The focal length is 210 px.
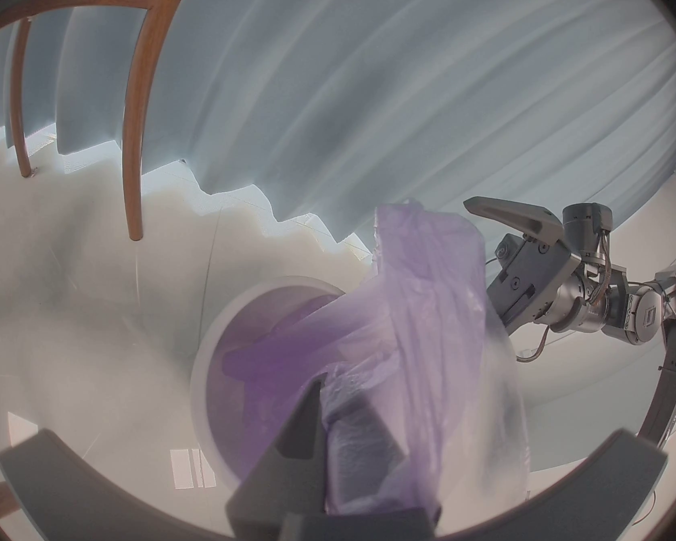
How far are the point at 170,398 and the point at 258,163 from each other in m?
0.512

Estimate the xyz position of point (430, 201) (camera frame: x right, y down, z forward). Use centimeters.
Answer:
(30.0, -22.1, 62.4)

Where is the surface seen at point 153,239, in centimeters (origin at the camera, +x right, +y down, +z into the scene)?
(-36.0, -6.1, 31.6)

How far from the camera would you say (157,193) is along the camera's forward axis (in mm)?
351

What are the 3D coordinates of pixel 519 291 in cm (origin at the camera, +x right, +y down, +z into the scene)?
(16.0, 1.9, 14.9)

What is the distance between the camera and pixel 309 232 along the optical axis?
25.84 inches

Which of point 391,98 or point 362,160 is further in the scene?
point 362,160

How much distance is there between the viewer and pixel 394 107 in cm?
31.1

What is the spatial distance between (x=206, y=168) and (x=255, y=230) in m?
0.195

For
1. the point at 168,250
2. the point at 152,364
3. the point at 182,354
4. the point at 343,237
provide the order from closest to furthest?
the point at 152,364 < the point at 182,354 < the point at 168,250 < the point at 343,237

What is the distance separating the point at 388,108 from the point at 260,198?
419 mm

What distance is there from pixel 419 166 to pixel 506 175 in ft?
0.993

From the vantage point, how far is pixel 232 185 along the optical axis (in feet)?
1.473

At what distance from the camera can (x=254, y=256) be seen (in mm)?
474

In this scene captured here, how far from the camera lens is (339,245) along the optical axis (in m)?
0.738

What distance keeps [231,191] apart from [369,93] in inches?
16.33

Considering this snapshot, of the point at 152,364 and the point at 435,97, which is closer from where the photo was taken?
the point at 152,364

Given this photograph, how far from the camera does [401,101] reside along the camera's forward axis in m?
0.301

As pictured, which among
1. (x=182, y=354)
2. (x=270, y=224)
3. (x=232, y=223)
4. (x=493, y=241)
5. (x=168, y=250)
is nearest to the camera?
(x=182, y=354)

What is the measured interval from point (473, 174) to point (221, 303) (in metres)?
0.747

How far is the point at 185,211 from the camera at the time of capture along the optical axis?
391mm

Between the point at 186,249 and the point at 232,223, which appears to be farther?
the point at 232,223

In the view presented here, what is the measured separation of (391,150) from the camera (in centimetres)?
48.6
